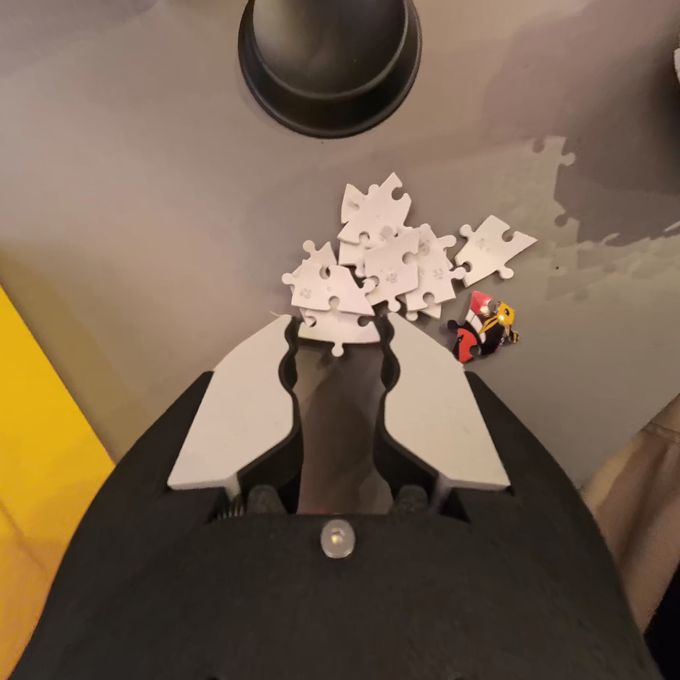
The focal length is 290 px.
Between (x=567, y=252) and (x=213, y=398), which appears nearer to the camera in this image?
(x=213, y=398)

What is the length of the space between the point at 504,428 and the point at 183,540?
0.241 ft

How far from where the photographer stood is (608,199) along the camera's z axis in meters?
0.144

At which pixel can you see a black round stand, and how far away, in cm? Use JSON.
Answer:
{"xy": [327, 62], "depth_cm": 13.2}

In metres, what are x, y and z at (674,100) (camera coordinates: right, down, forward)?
(0.167, -0.120, 0.143)

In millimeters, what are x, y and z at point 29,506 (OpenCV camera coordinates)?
(-111, 59, 102)

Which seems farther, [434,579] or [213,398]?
[213,398]

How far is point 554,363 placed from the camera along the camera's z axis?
0.473ft

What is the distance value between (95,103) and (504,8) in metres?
0.212

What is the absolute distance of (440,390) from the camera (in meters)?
0.084

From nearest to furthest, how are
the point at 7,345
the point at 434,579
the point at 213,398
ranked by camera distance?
the point at 434,579, the point at 213,398, the point at 7,345

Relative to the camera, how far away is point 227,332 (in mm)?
146

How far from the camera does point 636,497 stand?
0.156 m

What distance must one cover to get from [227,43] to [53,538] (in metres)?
0.230

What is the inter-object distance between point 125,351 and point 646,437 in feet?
0.946

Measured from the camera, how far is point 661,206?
0.143 metres

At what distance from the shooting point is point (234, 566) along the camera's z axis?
0.150ft

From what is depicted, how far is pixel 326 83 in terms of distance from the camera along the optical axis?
13.2 centimetres
